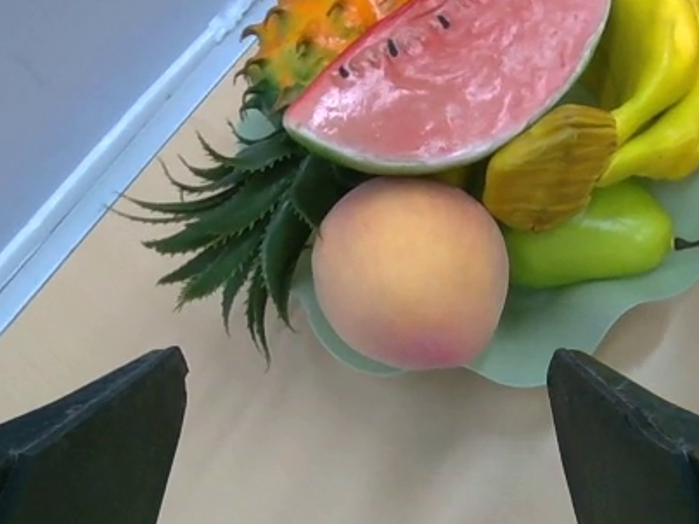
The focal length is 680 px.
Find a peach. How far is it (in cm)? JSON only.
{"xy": [409, 256], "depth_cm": 22.8}
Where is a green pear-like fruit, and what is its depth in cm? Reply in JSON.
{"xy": [620, 236], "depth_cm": 27.6}
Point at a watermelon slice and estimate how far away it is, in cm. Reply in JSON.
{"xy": [454, 71], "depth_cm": 23.5}
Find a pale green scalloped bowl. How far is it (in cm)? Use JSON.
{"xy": [570, 317], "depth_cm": 29.9}
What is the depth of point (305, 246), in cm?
27.7
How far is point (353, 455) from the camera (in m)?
0.33
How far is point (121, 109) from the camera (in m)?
0.42
